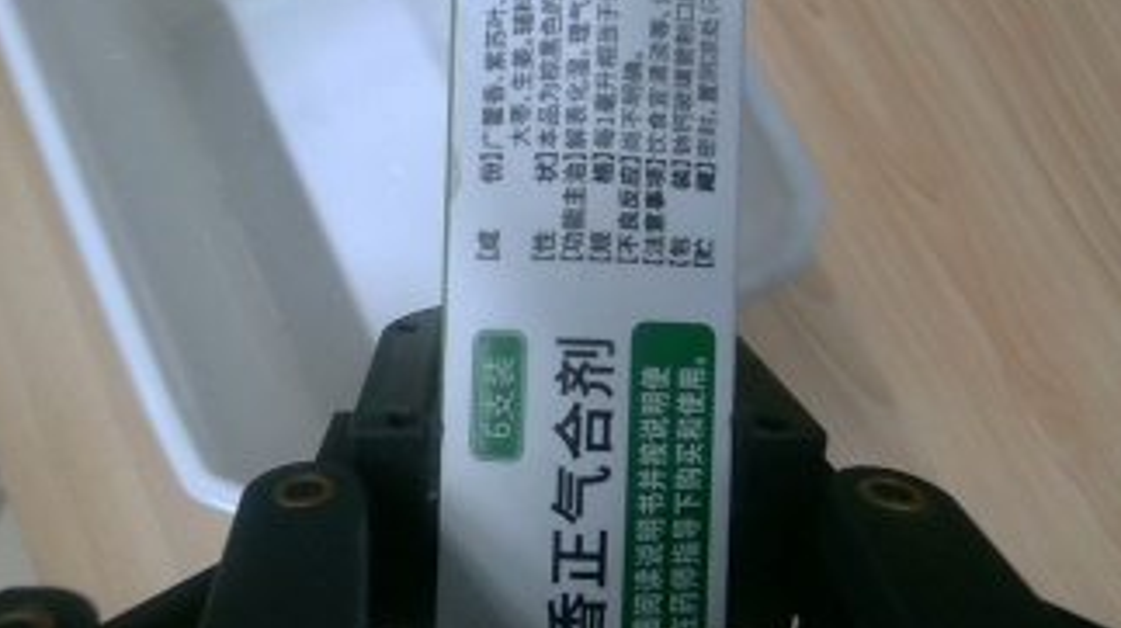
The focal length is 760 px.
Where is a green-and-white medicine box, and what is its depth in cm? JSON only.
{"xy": [598, 1], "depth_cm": 7.4}
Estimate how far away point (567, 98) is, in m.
0.073
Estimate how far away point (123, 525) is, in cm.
31.0
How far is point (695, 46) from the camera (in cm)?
7.4
